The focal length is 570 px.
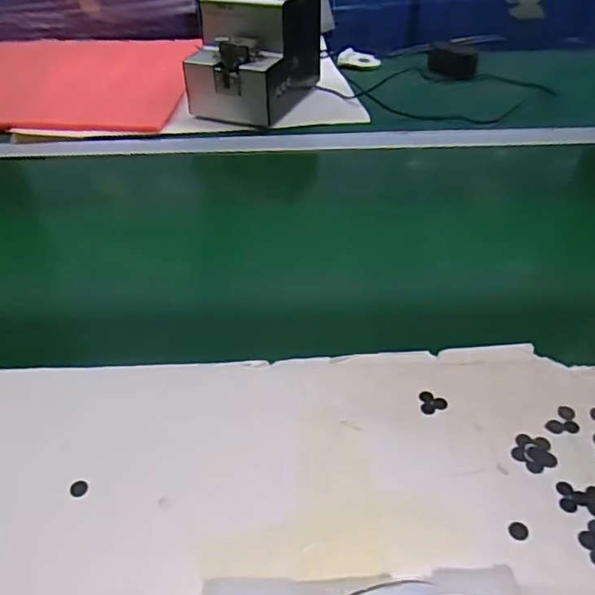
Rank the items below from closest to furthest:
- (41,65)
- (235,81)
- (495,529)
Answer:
(495,529) < (235,81) < (41,65)

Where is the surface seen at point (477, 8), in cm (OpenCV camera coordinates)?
(34.0, -54.6, 108.7)

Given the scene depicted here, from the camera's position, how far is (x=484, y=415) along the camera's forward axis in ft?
1.290

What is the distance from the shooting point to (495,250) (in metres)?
1.537

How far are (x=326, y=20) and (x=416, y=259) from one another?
70.6 centimetres

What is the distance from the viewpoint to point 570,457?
1.209 ft

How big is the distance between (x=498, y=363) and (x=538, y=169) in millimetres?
1126

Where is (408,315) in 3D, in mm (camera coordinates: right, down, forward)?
(313, 50, 1636)

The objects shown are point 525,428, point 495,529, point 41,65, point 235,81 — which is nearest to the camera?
point 495,529

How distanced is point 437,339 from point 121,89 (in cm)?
108.4

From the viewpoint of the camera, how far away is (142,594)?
0.304m

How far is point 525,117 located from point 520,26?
392mm

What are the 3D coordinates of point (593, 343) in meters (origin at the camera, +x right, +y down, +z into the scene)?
(0.747, 0.115, 1.487)

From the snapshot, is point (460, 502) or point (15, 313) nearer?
point (460, 502)

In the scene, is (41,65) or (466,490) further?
(41,65)

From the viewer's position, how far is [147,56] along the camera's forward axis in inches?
39.67

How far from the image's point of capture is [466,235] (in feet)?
5.042

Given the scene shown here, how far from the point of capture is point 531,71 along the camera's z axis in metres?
1.100

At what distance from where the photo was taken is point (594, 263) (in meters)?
1.446

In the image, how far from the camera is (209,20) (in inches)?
29.85

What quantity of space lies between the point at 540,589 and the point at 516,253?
4.345 ft

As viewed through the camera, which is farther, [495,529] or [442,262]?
[442,262]

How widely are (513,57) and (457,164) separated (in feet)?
1.162
